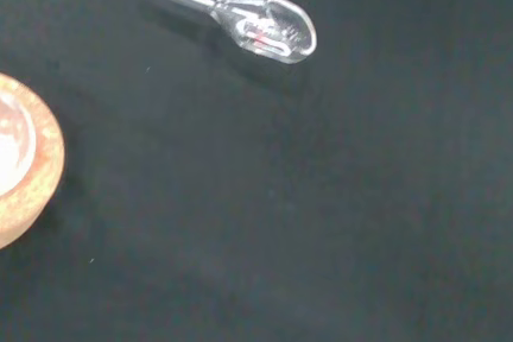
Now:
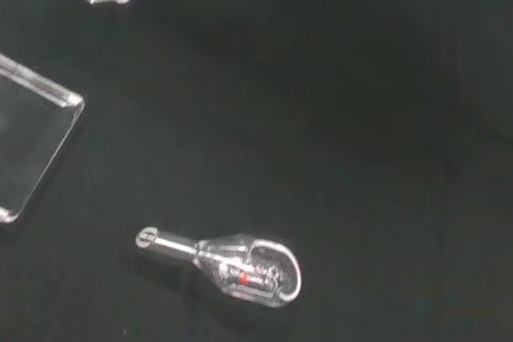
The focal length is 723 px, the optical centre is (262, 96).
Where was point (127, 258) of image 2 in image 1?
[148, 7]
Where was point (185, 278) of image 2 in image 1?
[204, 32]
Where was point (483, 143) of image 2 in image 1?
out of view
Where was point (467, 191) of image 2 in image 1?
out of view
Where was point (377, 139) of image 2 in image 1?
out of view
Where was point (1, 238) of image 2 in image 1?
out of view
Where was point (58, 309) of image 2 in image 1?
[84, 41]
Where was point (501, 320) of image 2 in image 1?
[505, 101]
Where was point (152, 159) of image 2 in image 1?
out of view
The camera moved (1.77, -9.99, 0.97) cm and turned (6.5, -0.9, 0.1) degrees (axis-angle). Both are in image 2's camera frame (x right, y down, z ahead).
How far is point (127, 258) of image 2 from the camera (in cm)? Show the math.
Same point in image 1: (148, 7)
Lens distortion: small
Without the rotation = (148, 7) rotated by (-6.5, 0.9, -0.1) degrees = (160, 90)
Disparity in y = 90 - 258 = -168 px
Pixels from centre = 90 - 96 = -6 px
Depth = (focal length * move down - pixels from centre * move ahead) / disparity = (723 * (-9.99) - (-6) * 0.97) / (-168) = (-7222.77 - (-5.82)) / (-168) = -7216.95 / (-168) = 43.0 cm
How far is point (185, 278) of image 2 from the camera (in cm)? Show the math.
Same point in image 1: (204, 32)
Lens distortion: small
Without the rotation = (204, 32) rotated by (-6.5, 0.9, -0.1) degrees = (216, 114)
Disparity in y = 114 - 278 = -164 px
Pixels from centre = 114 - 96 = 18 px
Depth = (focal length * move down - pixels from centre * move ahead) / disparity = (723 * (-9.99) - 18 * 0.97) / (-164) = (-7222.77 - 17.46) / (-164) = -7240.23 / (-164) = 44.1 cm
